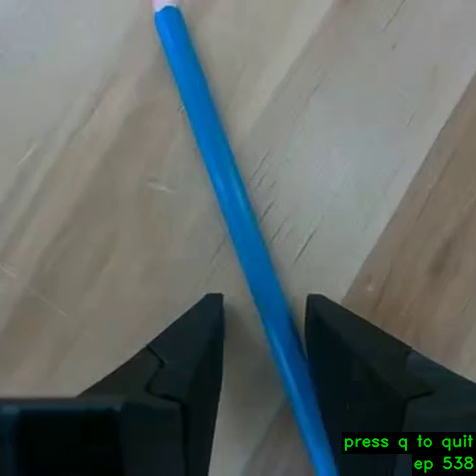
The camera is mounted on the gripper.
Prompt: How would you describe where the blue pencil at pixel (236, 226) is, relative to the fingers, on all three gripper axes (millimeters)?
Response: left: 9, up: 22 and forward: 5

